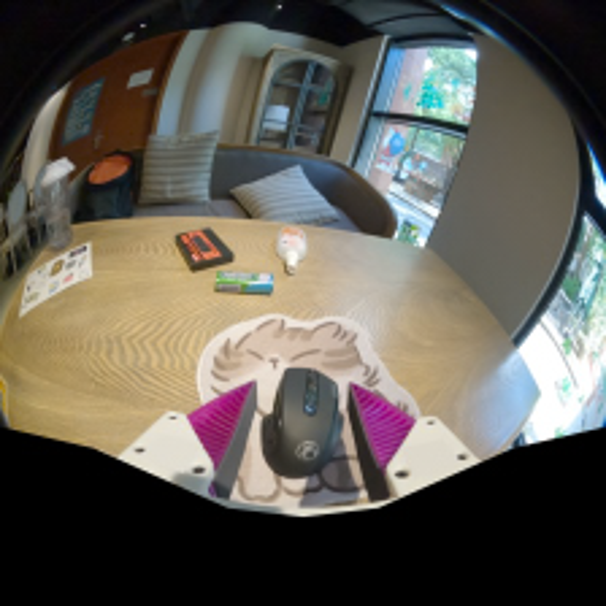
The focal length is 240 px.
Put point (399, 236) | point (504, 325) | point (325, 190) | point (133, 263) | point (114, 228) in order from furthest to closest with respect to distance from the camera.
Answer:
1. point (399, 236)
2. point (325, 190)
3. point (504, 325)
4. point (114, 228)
5. point (133, 263)

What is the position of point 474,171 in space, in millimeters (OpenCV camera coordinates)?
(833, -633, 775)

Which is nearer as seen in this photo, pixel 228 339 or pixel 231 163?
pixel 228 339

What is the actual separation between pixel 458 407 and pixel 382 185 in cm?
188.1

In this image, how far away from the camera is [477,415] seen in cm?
25.5

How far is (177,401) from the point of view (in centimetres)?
19.9

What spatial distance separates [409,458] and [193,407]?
204 millimetres

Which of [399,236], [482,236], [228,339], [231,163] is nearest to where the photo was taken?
[228,339]

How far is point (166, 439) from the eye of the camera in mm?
77

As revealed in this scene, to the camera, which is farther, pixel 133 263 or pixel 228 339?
pixel 133 263

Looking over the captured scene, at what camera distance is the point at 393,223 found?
44.00 inches

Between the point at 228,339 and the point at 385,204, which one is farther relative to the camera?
the point at 385,204

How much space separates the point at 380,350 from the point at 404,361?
0.042m

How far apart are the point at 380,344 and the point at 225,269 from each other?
275mm

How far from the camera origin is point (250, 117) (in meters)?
1.799

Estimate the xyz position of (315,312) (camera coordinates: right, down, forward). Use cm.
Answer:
(1.7, 1.5, 35.2)

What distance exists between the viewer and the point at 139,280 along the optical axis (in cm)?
31.1

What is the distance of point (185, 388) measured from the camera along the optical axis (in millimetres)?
213

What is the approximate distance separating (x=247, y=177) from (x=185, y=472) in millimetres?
1419

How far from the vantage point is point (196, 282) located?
34.0 centimetres

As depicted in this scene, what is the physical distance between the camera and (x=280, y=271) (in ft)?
1.357

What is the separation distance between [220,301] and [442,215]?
3.942 ft

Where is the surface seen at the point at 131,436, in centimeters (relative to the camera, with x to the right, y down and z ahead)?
(-16.6, 13.0, 15.0)
